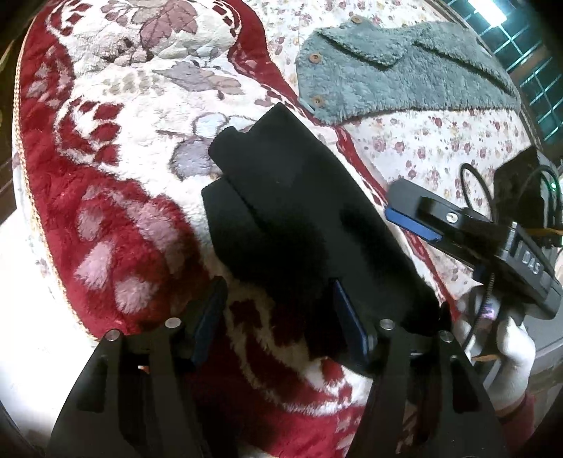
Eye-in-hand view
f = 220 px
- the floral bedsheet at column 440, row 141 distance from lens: 38.9 centimeters
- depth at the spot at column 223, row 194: 12.9 centimeters
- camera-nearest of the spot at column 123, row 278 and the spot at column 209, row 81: the spot at column 123, row 278
